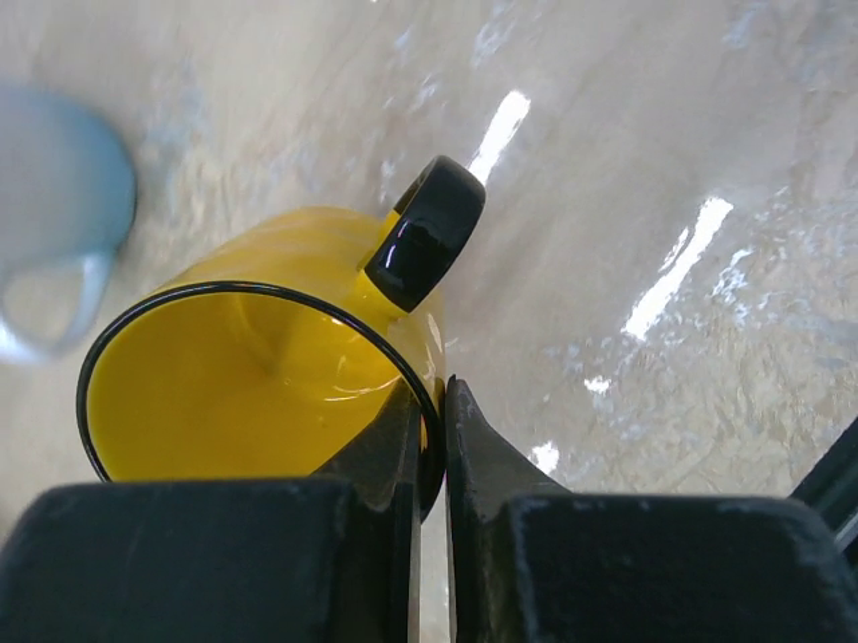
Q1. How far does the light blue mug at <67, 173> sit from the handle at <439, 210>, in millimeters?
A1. I get 197 millimeters.

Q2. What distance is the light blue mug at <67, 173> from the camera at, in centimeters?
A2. That's 22.2 centimeters.

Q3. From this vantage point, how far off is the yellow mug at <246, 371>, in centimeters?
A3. Estimated at 17.6 centimeters.

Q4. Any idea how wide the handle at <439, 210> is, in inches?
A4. I'd say 0.6 inches.

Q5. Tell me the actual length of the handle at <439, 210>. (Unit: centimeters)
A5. It comes to about 3.4 centimeters.

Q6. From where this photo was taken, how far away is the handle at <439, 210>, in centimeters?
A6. Around 11.1 centimeters.

